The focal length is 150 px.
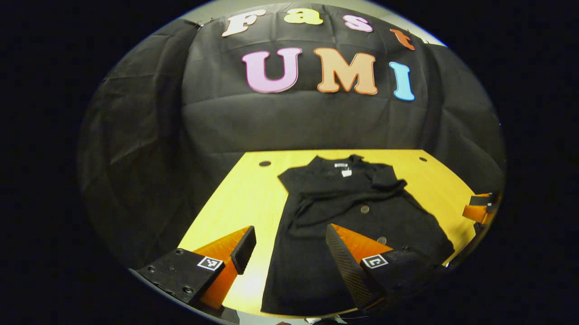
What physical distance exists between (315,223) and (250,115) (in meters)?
0.642

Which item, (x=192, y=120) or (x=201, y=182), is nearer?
(x=192, y=120)

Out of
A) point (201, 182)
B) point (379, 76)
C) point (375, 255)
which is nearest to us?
point (375, 255)

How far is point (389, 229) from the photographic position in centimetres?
22.9

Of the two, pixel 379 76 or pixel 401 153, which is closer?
pixel 379 76

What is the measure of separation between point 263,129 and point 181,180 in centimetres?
54.9

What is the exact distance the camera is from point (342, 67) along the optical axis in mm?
517

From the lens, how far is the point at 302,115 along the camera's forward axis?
2.238 feet

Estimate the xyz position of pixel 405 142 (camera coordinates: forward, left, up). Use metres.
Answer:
(0.666, -0.717, 0.150)

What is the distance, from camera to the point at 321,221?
287mm

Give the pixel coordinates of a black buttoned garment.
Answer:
(353, 216)

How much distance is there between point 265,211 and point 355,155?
40.1cm

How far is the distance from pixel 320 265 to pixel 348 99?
2.481 ft

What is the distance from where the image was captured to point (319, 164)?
0.550 meters

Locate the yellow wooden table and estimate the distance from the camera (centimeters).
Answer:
(235,203), 36.5 centimeters

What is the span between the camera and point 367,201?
0.317 m

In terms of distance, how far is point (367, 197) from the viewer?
31.3 cm

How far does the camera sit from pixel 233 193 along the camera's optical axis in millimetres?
408

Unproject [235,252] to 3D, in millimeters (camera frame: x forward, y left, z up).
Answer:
(79, 39, -72)
